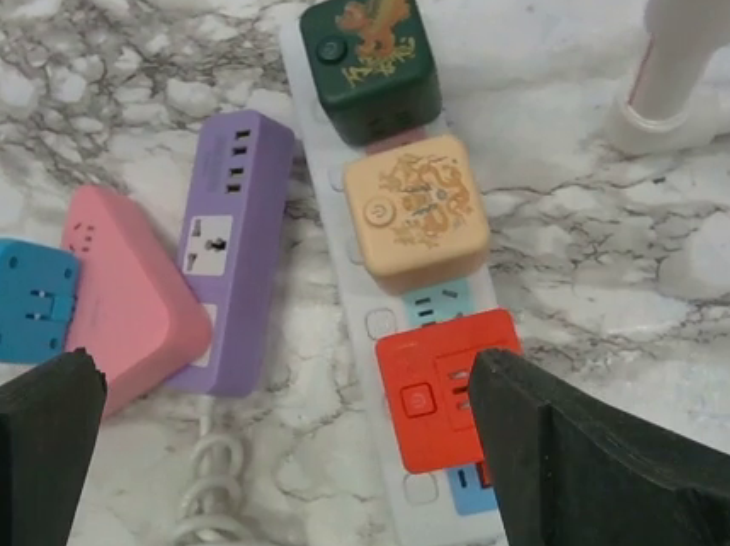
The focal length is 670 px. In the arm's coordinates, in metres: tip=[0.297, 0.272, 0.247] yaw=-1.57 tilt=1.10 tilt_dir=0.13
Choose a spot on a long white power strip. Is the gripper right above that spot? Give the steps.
Long white power strip: pixel (429, 502)
Spot straight below the gripper: (381, 395)
Gap right in the image ≈ 0.012 m
Gap up in the image ≈ -0.050 m
Image right, in the arm's axes = (cos(yaw), sin(yaw)) = (cos(-1.57), sin(-1.57)) = (0.001, -1.000)
Image up, in the arm's axes = (-sin(yaw), cos(yaw)) = (1.000, 0.001)
Move = gap right × image right + gap up × image up = 0.012 × (0.001, -1.000) + (-0.050) × (1.000, 0.001) = (-0.050, -0.012) m
New position = tip + move = (0.297, 0.272) + (-0.050, -0.012) = (0.247, 0.260) m
Length of the move = √((-0.050)² + (-0.012)²) = 0.051 m
Lined up (within 0.02 m)? 0.051 ≥ 0.02, so no
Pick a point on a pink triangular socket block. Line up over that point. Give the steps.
Pink triangular socket block: pixel (142, 324)
Spot straight below the gripper: (381, 395)
Gap right in the image ≈ -0.127 m
Gap up in the image ≈ 0.040 m
Image right, in the arm's axes = (cos(yaw), sin(yaw)) = (cos(-1.57), sin(-1.57)) = (0.001, -1.000)
Image up, in the arm's axes = (-sin(yaw), cos(yaw)) = (1.000, 0.001)
Move = gap right × image right + gap up × image up = -0.127 × (0.001, -1.000) + 0.040 × (1.000, 0.001) = (0.040, 0.127) m
New position = tip + move = (0.297, 0.272) + (0.040, 0.127) = (0.337, 0.399) m
Length of the move = √(0.040² + 0.127²) = 0.133 m
Lined up already (within 0.02 m)? 0.133 ≥ 0.02, so no
